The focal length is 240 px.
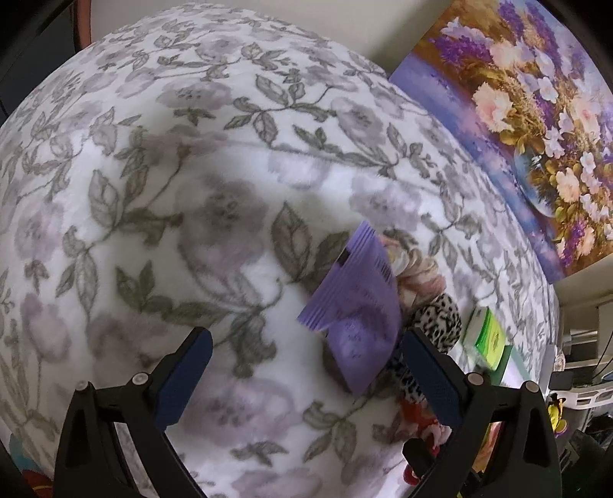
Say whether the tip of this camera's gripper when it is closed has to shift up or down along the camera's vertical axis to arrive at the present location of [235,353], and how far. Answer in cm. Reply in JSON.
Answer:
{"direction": "down", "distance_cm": 1.9}

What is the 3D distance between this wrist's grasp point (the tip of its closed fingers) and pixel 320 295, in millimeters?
35

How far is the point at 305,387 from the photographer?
136 mm

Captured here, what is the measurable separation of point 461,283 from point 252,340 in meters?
0.206

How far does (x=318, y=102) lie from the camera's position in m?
0.201

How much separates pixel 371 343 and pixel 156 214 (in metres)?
0.153

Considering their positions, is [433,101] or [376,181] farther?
[433,101]

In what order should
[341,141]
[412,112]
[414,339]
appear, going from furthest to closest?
[412,112] > [341,141] > [414,339]

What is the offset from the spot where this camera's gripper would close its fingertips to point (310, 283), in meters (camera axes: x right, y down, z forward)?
(0.003, -0.021, 0.022)

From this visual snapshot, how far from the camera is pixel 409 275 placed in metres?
0.147

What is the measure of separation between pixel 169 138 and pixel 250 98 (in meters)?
0.092

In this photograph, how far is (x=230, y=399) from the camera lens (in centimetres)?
11.9

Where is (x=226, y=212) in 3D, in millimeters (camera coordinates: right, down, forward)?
(-52, -33, 145)

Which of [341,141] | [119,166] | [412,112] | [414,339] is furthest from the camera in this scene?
[412,112]

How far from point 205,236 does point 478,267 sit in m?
0.278

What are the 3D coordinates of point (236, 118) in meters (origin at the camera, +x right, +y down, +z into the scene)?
(-0.058, -0.122, 0.166)

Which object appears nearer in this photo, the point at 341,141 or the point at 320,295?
the point at 320,295

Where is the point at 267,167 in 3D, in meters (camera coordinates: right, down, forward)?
(-0.026, -0.067, 0.154)

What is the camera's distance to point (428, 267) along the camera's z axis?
15.0 cm

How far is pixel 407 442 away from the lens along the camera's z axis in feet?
0.427

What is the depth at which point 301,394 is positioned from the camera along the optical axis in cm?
13.4

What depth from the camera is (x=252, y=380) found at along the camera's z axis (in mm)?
127

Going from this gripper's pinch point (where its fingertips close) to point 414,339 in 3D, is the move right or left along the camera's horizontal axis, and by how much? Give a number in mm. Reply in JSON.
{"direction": "right", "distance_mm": 51}

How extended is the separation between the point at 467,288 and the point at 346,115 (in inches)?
8.71

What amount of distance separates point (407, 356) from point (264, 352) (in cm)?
8.2

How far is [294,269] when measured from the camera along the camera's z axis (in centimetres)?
15.2

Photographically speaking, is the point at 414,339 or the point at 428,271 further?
the point at 428,271
